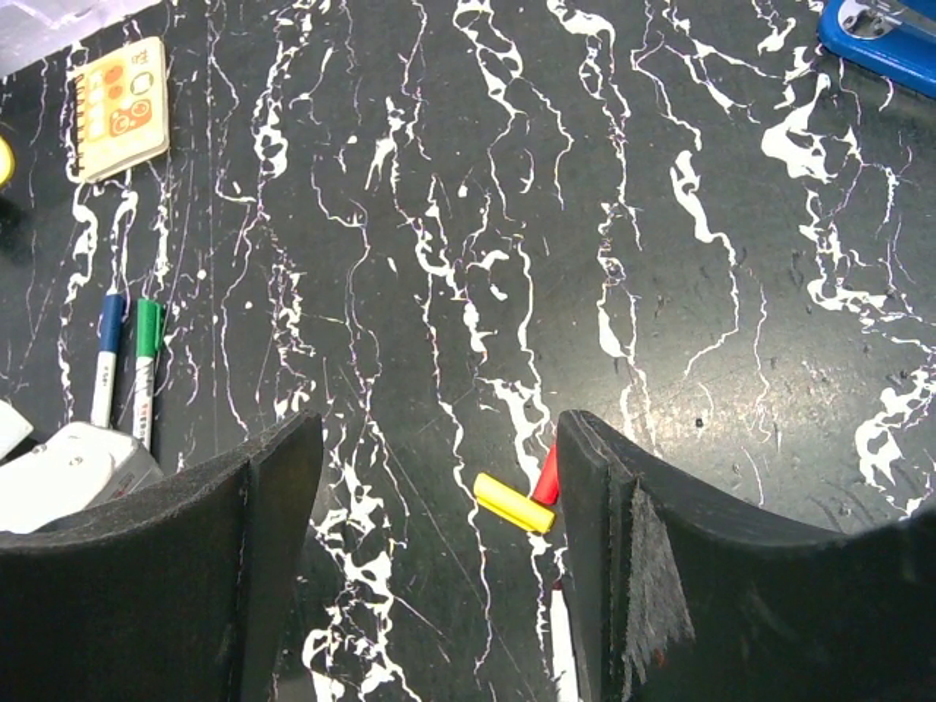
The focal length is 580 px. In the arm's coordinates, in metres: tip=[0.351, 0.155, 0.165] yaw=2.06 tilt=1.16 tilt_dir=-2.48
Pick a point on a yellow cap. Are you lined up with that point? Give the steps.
Yellow cap: at (514, 502)
Spot straight below the gripper: (554, 459)
Error right in the picture ~ -0.019 m
Error up in the picture ~ -0.021 m
Picture right, in the arm's axes = (cos(yaw), sin(yaw)) = (cos(2.06), sin(2.06)) = (-0.470, 0.883)
Picture up, in the arm's axes = (-sin(yaw), cos(yaw)) = (-0.883, -0.470)
Move = error right * picture right + error up * picture up = -0.019 * (-0.470, 0.883) + (-0.021) * (-0.883, -0.470) = (0.027, -0.007) m
Target = tip + move = (0.351, 0.155) + (0.027, -0.007) = (0.378, 0.148) m
Length of the move = sqrt(0.027**2 + (-0.007)**2) = 0.028 m
Lined up (within 0.02 m)? 0.028 >= 0.02, so no
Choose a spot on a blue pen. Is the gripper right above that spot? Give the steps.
Blue pen: at (106, 360)
Spot straight below the gripper: (554, 459)
Error right in the picture ~ -0.299 m
Error up in the picture ~ 0.072 m
Picture right, in the arm's axes = (cos(yaw), sin(yaw)) = (cos(2.06), sin(2.06)) = (-0.470, 0.883)
Picture up, in the arm's axes = (-sin(yaw), cos(yaw)) = (-0.883, -0.470)
Move = error right * picture right + error up * picture up = -0.299 * (-0.470, 0.883) + 0.072 * (-0.883, -0.470) = (0.077, -0.298) m
Target = tip + move = (0.351, 0.155) + (0.077, -0.298) = (0.428, -0.143) m
Length of the move = sqrt(0.077**2 + (-0.298)**2) = 0.308 m
Lined up (within 0.02 m)? 0.308 >= 0.02, so no
